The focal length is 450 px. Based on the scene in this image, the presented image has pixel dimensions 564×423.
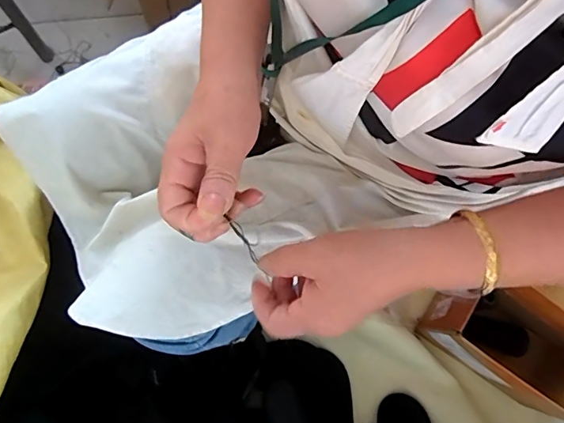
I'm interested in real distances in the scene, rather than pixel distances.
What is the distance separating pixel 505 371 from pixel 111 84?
0.699 metres

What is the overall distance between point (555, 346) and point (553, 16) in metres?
0.802

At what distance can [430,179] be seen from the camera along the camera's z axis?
0.385 m

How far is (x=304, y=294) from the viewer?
327 mm

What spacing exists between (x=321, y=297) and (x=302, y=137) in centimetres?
20.8

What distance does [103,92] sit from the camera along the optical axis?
0.447m

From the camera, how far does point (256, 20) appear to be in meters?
0.334

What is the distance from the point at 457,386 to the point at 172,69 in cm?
73.3

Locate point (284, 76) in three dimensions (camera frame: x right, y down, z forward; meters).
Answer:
(0.001, -0.133, 0.442)

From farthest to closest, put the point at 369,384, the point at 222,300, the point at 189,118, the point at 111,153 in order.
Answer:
the point at 369,384, the point at 111,153, the point at 222,300, the point at 189,118

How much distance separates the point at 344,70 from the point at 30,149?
1.146ft

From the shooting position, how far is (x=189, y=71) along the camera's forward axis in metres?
0.453

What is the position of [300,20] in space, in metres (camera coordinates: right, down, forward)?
(0.012, -0.136, 0.320)

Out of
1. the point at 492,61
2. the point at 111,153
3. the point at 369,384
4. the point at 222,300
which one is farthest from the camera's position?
the point at 369,384

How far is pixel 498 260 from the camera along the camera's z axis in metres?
0.304

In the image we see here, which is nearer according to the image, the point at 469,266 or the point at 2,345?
the point at 469,266

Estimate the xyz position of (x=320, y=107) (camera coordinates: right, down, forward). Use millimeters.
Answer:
(28, -77, 334)

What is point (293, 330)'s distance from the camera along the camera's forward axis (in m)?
0.329

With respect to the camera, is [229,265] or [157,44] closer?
[229,265]

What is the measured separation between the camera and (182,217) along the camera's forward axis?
0.302 m

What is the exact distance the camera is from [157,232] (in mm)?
432

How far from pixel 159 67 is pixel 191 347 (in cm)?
29.0

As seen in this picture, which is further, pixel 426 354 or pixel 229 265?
pixel 426 354
